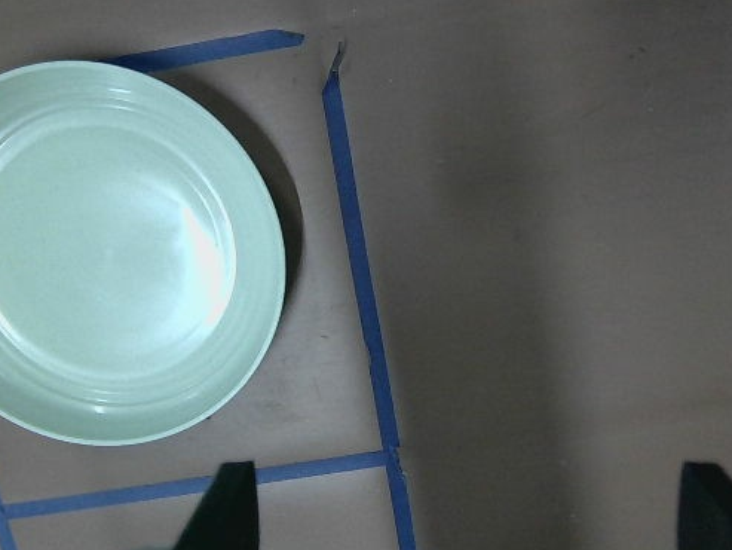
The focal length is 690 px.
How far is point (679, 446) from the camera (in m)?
0.394
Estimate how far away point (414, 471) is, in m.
0.396
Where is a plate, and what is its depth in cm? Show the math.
Position in the image: (100, 240)
Opposite edges: (100, 64), (100, 443)
Apparent size = 443 − 64 = 379 px
Real size ≈ 19.7 cm
Depth = focal length × real size / apparent size = 690 × 19.7 / 379 = 35.9 cm
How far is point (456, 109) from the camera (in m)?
0.355
